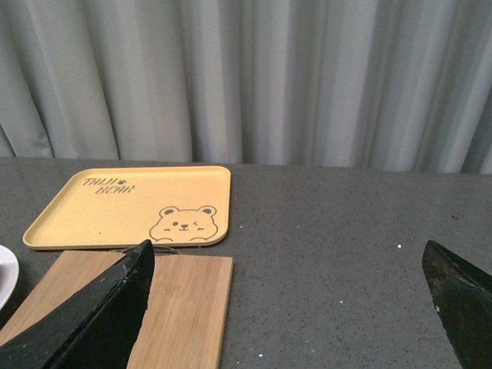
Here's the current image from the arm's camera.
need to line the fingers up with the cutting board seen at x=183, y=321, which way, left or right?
left
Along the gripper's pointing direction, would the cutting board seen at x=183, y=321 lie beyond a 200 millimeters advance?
nope
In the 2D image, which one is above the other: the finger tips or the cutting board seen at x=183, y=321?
the finger tips
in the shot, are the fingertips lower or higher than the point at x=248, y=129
lower
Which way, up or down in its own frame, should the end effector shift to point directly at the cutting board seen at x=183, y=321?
down
